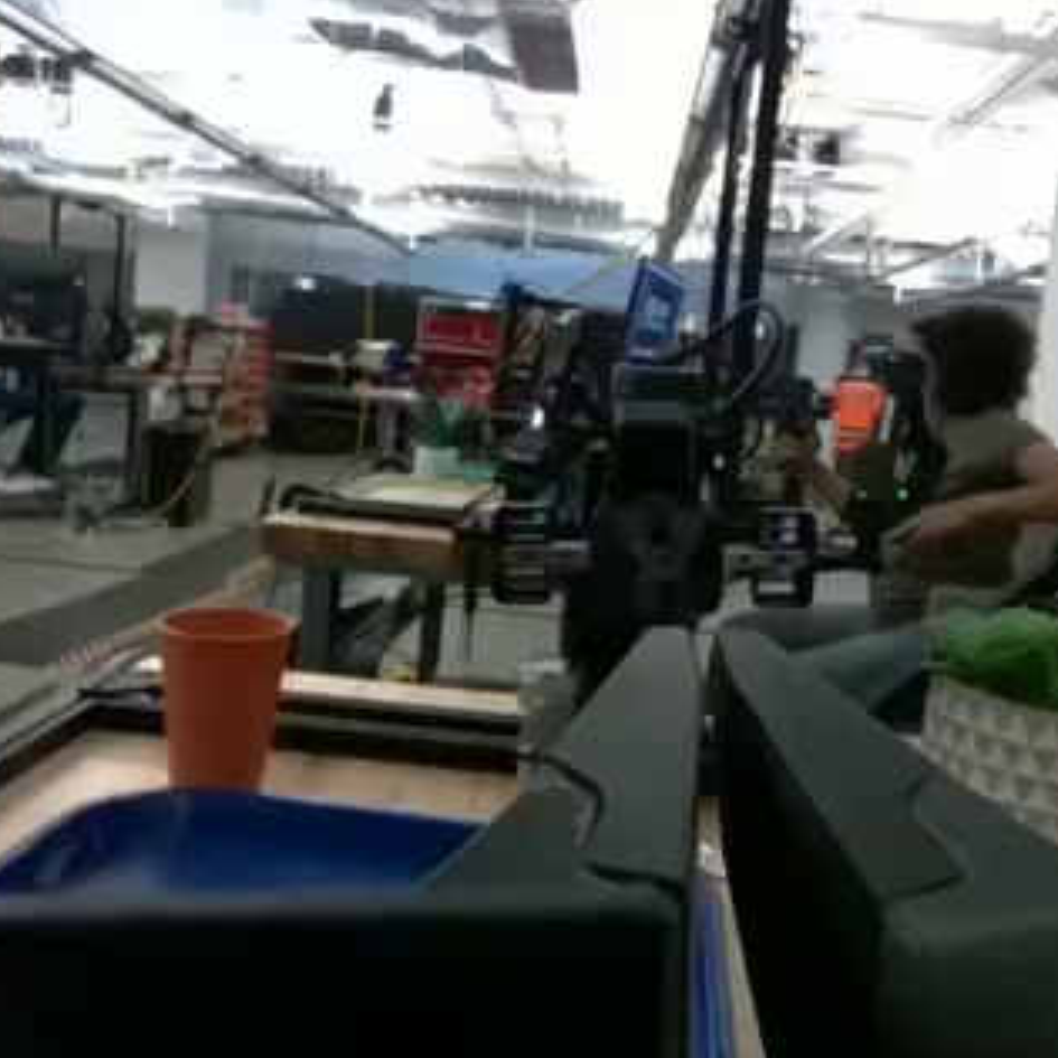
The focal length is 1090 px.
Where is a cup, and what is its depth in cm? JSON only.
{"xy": [226, 643], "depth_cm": 63.1}
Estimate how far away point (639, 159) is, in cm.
537.2
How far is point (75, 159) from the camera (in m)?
5.337
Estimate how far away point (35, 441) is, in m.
5.271
